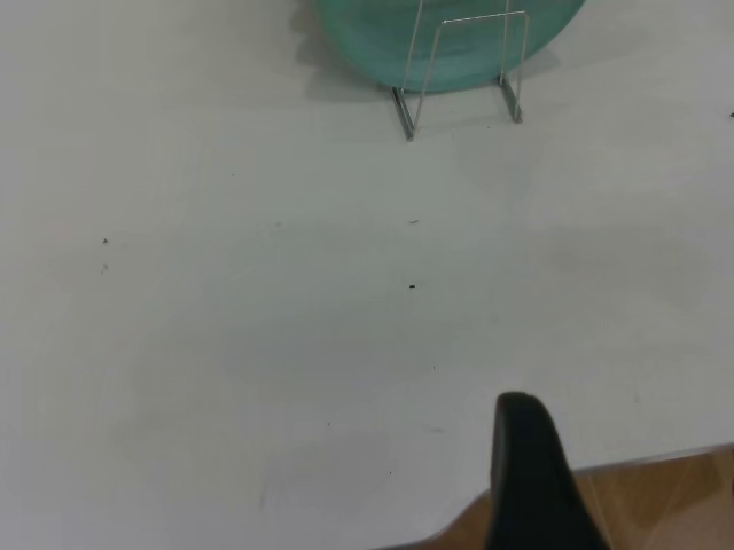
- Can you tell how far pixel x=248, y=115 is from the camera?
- 0.566 meters.
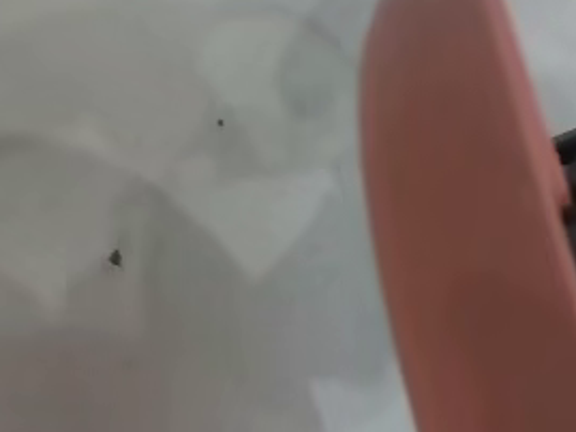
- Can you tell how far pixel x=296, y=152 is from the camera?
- 0.307 meters.
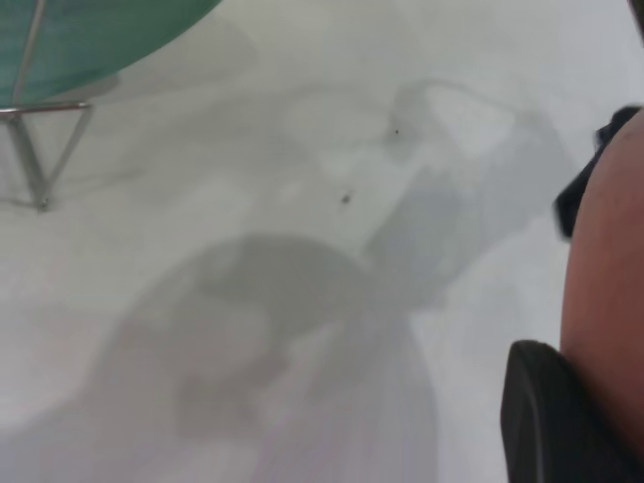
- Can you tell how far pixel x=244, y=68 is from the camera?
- 0.249 meters.
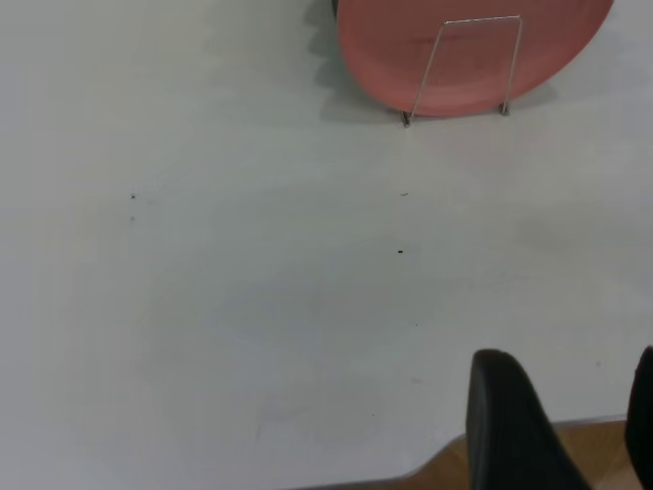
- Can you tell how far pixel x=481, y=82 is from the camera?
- 0.524 meters.
